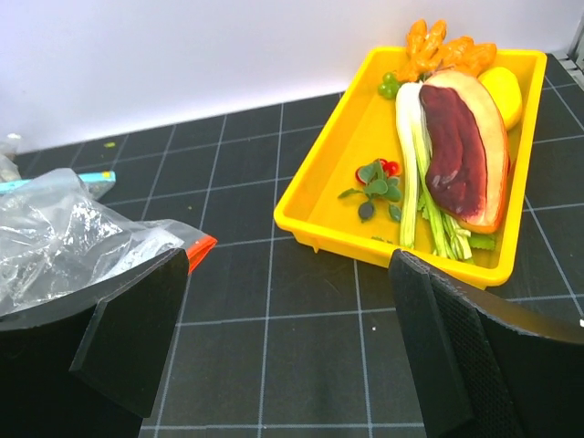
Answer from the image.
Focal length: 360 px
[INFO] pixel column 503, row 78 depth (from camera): 470 mm.
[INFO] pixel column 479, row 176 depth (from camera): 374 mm.
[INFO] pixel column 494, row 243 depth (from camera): 368 mm.
